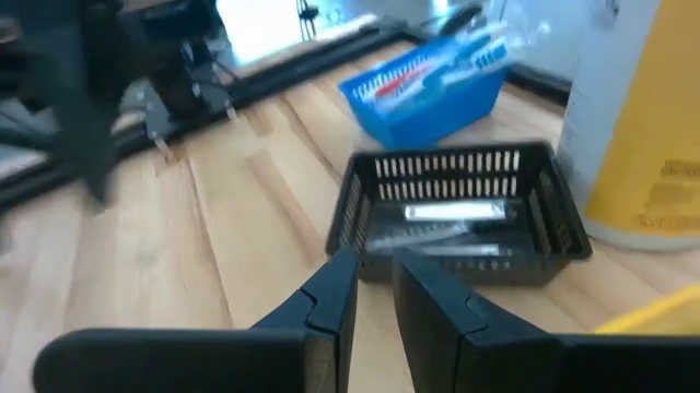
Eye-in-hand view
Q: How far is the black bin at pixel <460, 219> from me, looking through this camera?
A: 28.3cm.
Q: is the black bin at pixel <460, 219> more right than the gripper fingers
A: Yep.
